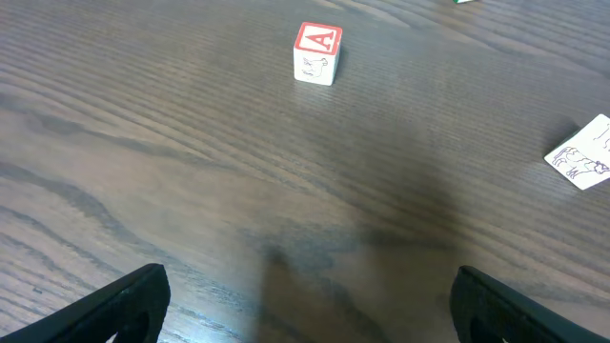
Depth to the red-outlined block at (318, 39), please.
9 inches from the camera.

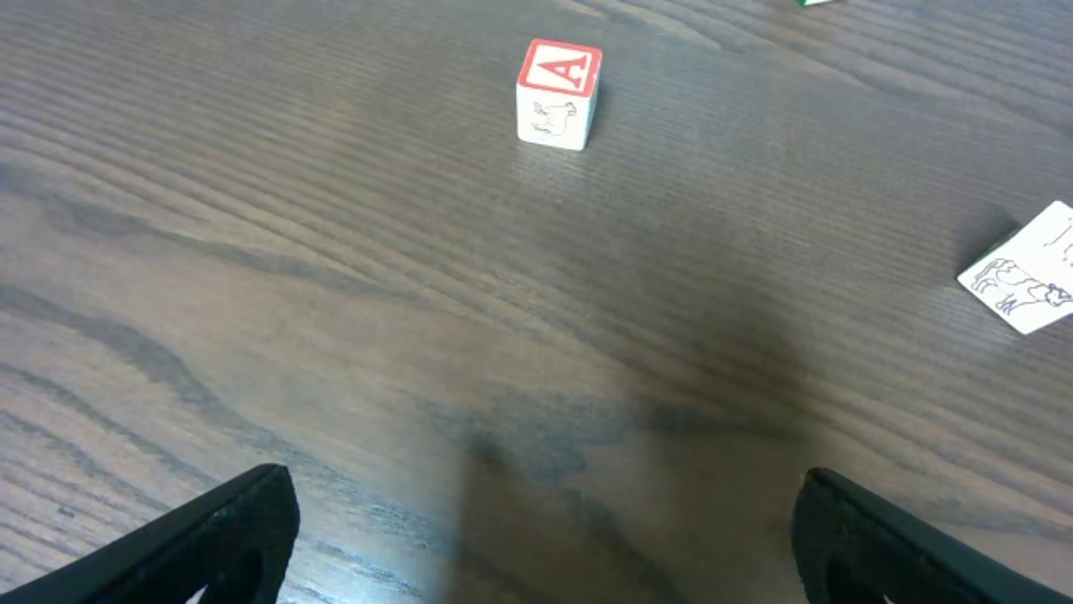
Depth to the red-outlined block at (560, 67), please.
9 inches from the camera.

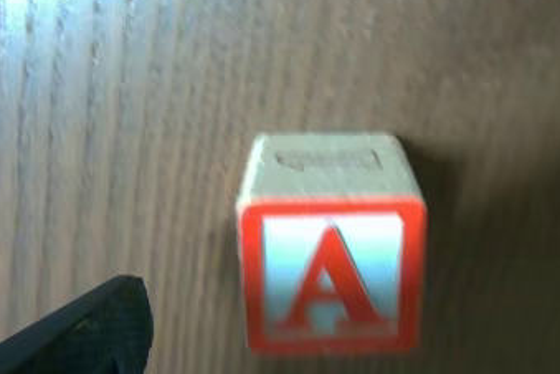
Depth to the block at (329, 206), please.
3 inches from the camera.

